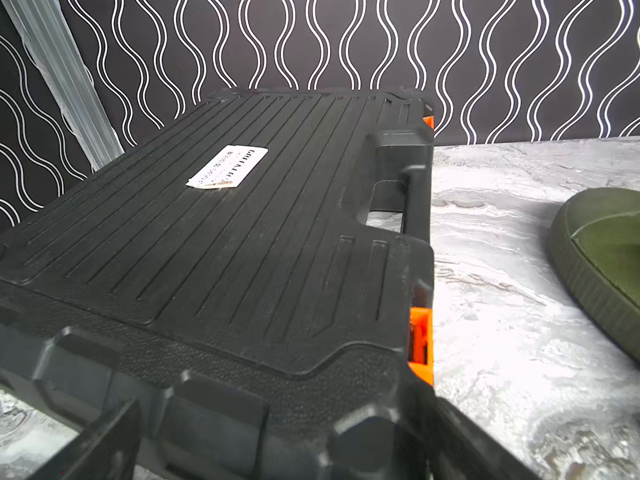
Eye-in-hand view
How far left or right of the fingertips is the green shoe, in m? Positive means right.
+0.227
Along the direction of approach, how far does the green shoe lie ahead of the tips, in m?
0.116
